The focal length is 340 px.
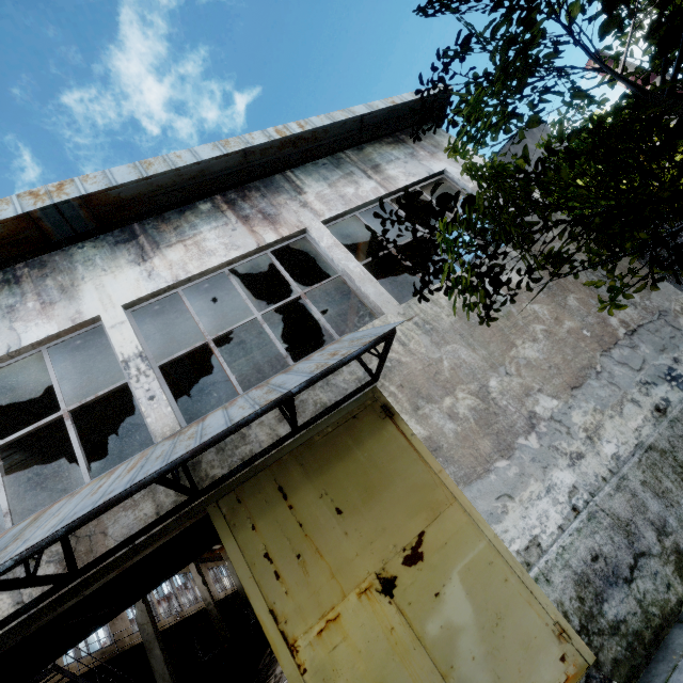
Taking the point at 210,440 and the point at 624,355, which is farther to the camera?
the point at 624,355

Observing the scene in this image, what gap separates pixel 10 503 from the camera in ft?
14.5

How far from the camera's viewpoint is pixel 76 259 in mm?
6309

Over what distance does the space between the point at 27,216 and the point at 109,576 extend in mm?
5935

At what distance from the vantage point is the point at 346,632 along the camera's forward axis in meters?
3.79

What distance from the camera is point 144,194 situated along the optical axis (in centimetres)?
677

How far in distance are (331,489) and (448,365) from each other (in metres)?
2.71

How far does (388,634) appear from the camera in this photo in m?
3.81

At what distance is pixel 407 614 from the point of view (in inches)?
154

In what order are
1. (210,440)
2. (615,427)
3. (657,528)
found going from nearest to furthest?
(210,440) → (657,528) → (615,427)

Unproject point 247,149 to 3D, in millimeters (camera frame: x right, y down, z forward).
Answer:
(-2015, -4087, 7285)

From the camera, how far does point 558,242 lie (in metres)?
7.39

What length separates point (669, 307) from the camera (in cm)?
662

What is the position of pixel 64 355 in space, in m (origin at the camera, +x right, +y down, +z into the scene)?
(-6.82, 0.35, 8.41)

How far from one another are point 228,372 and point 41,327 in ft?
10.3

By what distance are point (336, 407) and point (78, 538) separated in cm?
353

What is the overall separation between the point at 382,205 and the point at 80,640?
325 inches

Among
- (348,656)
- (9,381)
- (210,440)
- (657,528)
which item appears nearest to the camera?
(210,440)

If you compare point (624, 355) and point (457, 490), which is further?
point (624, 355)

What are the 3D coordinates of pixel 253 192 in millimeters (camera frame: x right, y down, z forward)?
(-1962, -3317, 7609)

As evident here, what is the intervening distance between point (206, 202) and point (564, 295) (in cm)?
755

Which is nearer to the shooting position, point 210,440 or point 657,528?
point 210,440

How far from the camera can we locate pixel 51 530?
111 inches
